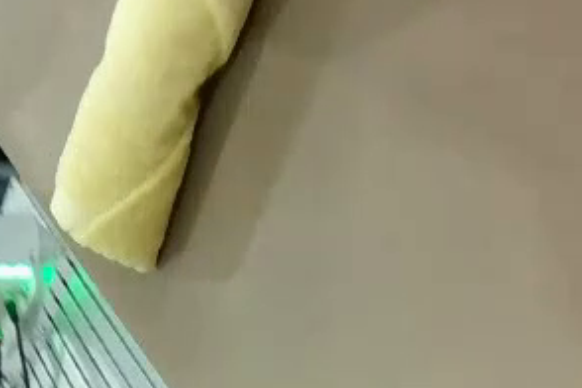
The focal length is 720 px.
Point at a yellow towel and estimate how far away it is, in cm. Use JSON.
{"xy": [153, 84], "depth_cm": 41.5}
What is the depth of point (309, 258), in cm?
37.7
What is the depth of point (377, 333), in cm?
33.9
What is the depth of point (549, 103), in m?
0.27
